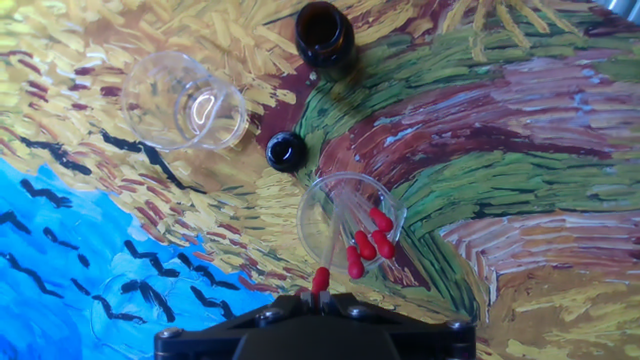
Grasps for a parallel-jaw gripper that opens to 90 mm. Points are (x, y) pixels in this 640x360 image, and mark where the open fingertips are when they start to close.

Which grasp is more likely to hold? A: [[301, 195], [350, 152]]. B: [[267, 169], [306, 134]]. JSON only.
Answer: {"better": "B", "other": "misses"}

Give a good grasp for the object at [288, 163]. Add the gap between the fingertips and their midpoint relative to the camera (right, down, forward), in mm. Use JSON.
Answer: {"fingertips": [[261, 183], [311, 119]], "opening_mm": 88, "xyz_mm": [-40, -26, 484]}

